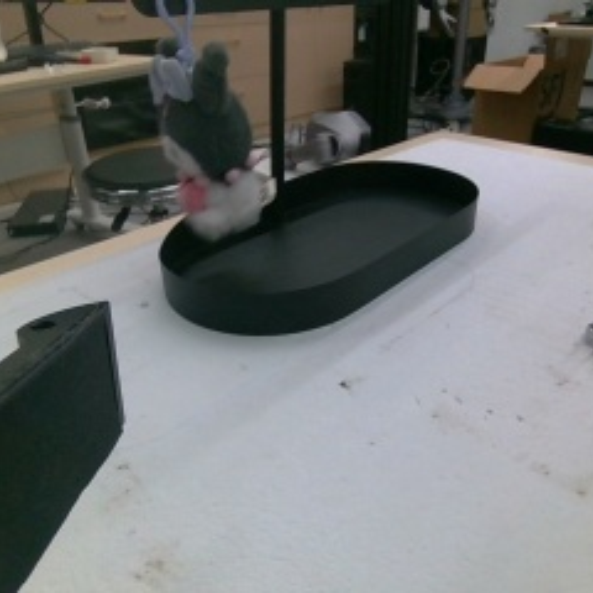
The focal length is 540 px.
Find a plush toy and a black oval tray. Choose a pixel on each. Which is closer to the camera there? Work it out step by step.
Plush toy: pixel (206, 129), depth ~ 33.6 cm
Black oval tray: pixel (361, 218), depth ~ 48.5 cm
Comparison: 33.6 < 48.5
Closer to the camera: plush toy
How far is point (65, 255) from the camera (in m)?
0.47
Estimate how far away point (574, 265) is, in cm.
40.2
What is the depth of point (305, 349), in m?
0.31
